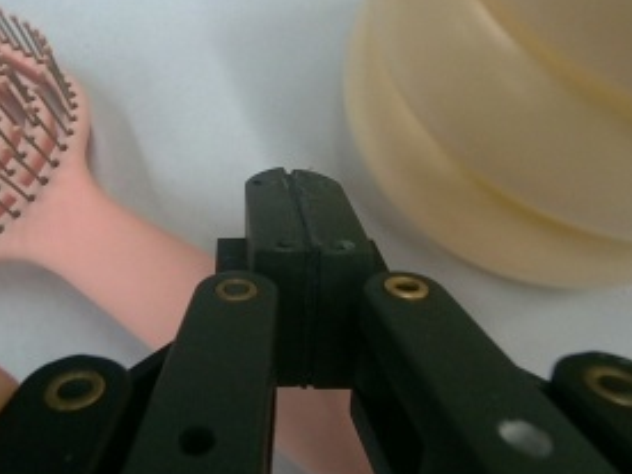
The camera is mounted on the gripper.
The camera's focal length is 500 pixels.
Operator: More than 100 millimeters between the camera and the cream ribbed cup at x=550, y=99? Format: JSON
Robot: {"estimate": false}
Operator: How far from the surface at x=170, y=147 is the surface at x=143, y=72? Measure in millimeters. Format: JSON
Robot: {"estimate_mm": 27}
